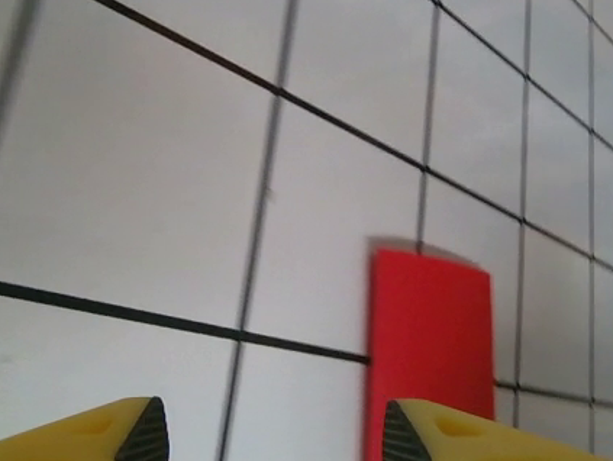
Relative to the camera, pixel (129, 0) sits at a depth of nineteen centimetres.
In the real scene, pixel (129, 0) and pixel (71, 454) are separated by seventeen centimetres, point to point.
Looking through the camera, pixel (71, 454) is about seven centimetres away.
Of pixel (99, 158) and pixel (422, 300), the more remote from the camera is pixel (422, 300).
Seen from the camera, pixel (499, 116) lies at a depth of thirty-six centimetres.
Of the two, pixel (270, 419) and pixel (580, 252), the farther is pixel (580, 252).
